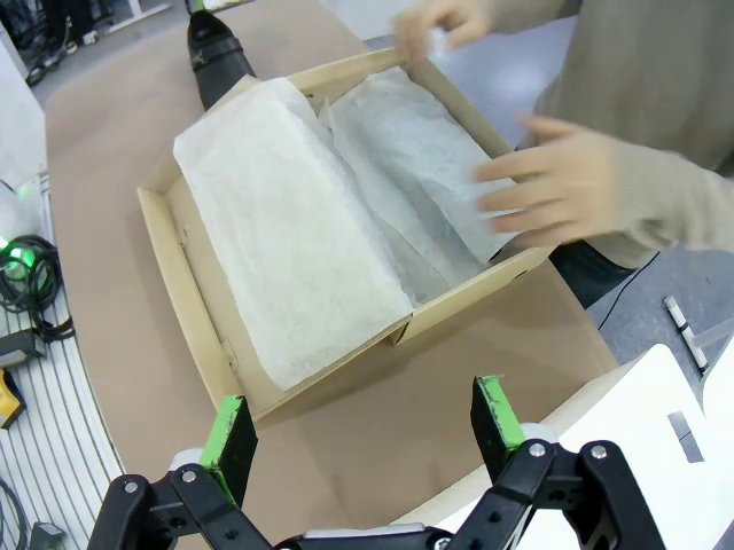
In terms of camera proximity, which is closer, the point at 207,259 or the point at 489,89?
the point at 207,259

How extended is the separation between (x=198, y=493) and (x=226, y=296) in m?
0.438

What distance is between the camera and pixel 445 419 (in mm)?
436

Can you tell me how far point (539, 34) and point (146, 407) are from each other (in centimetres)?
263.6

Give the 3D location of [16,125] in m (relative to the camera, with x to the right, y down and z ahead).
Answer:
(-1.253, -0.594, 1.065)

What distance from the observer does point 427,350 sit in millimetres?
468

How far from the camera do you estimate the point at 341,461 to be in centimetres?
42.8

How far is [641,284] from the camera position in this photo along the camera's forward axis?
116.0 cm

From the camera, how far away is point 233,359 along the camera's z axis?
1.533 feet

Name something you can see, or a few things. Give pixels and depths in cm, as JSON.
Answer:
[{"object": "box", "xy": [219, 332], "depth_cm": 48.3}, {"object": "shoe", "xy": [219, 52], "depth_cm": 63.8}]

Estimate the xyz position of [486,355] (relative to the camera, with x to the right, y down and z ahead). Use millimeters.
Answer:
(144, 77, 460)

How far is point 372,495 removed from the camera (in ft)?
1.348

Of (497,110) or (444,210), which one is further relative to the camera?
(497,110)

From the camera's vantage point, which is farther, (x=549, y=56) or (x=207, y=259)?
(x=549, y=56)

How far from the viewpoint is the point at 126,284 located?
53.8 cm

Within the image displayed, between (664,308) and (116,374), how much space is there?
146.4cm

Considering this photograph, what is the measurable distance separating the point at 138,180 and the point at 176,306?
29.0 centimetres

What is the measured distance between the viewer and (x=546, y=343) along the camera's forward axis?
0.457m
